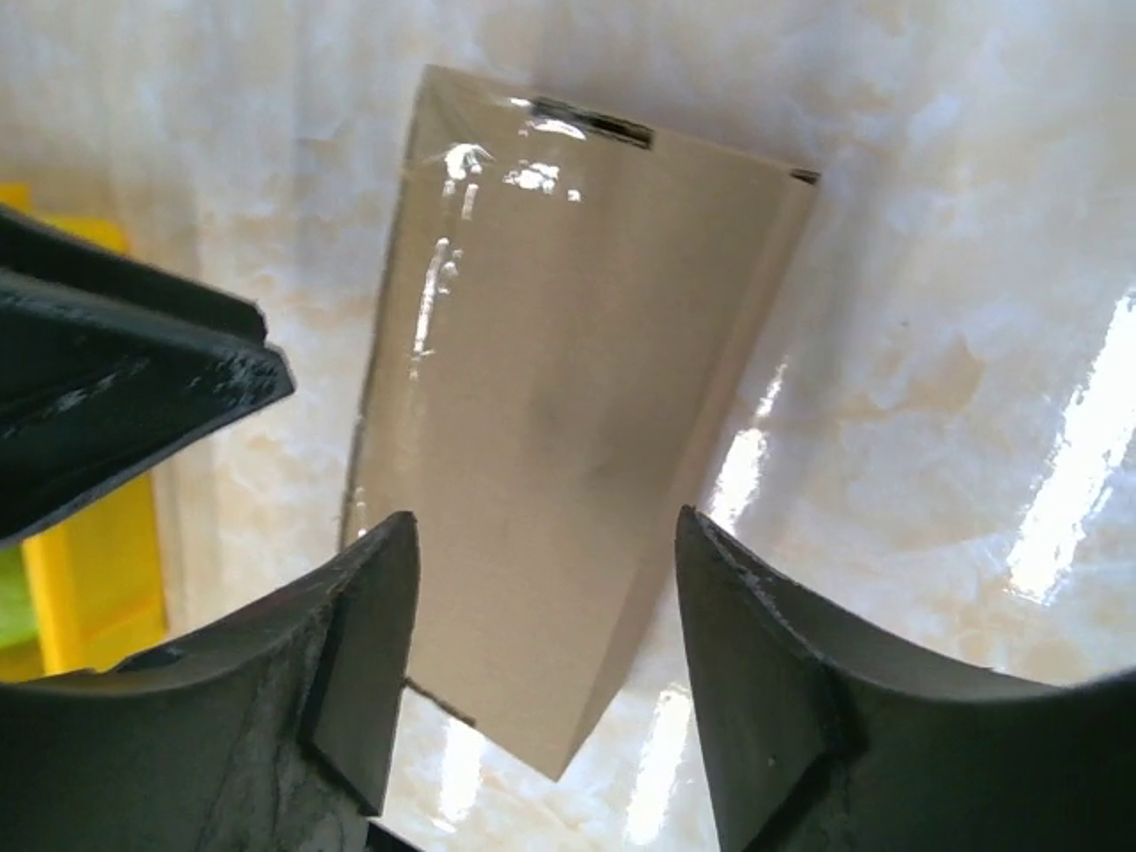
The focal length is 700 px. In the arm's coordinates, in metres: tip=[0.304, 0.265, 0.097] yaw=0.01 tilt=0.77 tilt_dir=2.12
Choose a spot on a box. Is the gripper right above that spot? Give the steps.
Box: pixel (568, 391)
Spot straight below the gripper: (602, 489)
Error right in the picture: about -0.008 m
Error up in the picture: about 0.024 m
Picture right, in the arm's axes = (cos(yaw), sin(yaw)) = (cos(0.01), sin(0.01)) = (1.000, 0.010)
Picture up, in the arm's axes = (-sin(yaw), cos(yaw)) = (-0.010, 1.000)
Move = error right * picture right + error up * picture up = -0.008 * (1.000, 0.010) + 0.024 * (-0.010, 1.000) = (-0.008, 0.024) m
Goal = tip + move = (0.304, 0.265) + (-0.008, 0.024) = (0.296, 0.289) m
Distance to move = sqrt((-0.008)^2 + 0.024^2) = 0.025 m
Lined up (within 0.02 m)? 0.025 >= 0.02, so no
